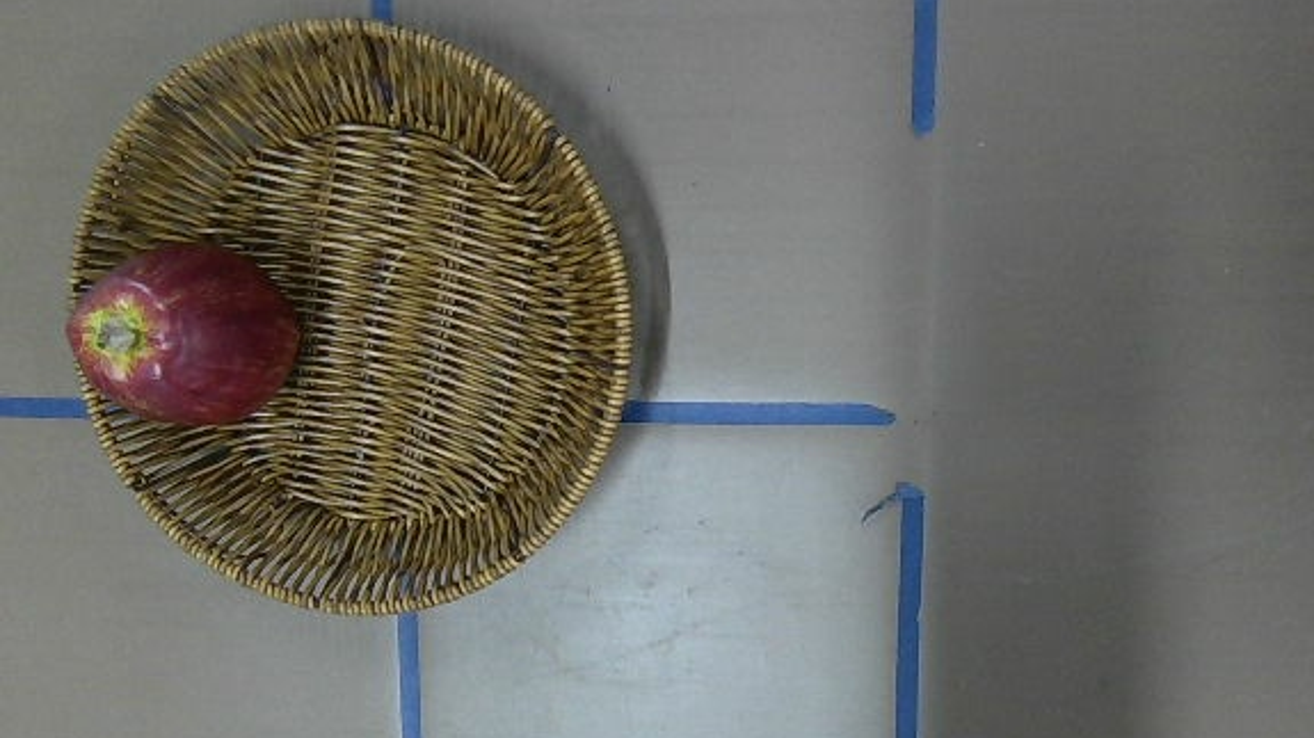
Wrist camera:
the apple - width - 7.8 centimeters
